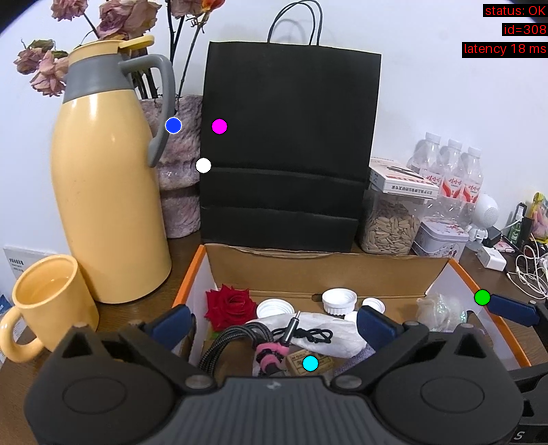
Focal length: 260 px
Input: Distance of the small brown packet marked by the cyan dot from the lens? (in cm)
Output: 17.7 cm.
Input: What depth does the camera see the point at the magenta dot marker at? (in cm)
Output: 34.1 cm.
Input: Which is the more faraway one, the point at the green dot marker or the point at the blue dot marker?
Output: The point at the blue dot marker.
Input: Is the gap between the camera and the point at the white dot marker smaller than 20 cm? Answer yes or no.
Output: No.
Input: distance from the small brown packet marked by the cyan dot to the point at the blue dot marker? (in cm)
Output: 35.3 cm.
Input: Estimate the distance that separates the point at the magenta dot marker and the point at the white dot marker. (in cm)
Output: 6.6 cm.
